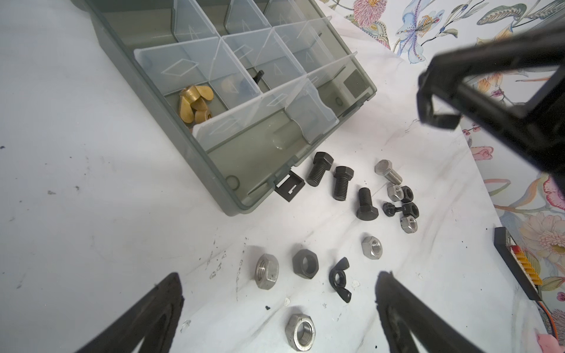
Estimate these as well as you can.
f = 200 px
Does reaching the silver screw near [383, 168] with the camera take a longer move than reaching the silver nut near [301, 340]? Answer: Yes.
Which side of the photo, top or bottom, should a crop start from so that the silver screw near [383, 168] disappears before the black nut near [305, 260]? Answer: Top.
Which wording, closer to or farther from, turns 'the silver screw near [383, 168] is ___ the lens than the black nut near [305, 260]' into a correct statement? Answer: Farther from.
